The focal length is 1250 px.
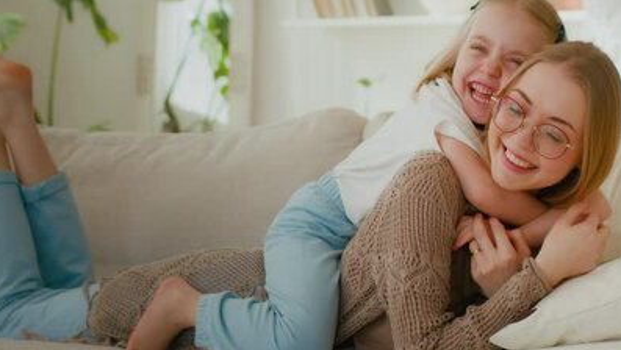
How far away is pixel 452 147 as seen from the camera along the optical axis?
1883mm

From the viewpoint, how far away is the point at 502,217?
186 cm

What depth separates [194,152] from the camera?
2581mm

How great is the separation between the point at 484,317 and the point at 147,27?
3.53m

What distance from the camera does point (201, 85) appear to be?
17.3 feet

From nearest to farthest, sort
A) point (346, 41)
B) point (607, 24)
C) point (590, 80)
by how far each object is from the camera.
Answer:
point (590, 80) < point (607, 24) < point (346, 41)

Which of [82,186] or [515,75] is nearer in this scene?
[515,75]

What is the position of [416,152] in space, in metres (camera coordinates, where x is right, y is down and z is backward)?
(0.16, -0.03, -1.91)

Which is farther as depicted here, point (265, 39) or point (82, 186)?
point (265, 39)

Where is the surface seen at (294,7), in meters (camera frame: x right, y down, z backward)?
(-0.07, -0.70, -5.23)

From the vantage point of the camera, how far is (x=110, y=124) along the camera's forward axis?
16.9 feet

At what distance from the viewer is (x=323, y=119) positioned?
2.50 meters

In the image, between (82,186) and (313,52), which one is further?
(313,52)

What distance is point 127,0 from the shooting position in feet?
16.7

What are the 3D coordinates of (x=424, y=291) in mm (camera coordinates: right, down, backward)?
(160, 163, -1755)

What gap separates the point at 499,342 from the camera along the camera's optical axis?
1714 millimetres

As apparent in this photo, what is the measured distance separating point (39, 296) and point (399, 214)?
0.80 metres

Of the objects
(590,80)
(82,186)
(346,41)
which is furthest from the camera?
(346,41)

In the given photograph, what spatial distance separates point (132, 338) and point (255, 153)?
1.94 feet

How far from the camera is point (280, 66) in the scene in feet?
17.2

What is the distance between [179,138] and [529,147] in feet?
3.53

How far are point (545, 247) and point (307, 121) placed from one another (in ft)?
2.82

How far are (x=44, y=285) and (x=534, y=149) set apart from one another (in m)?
1.06
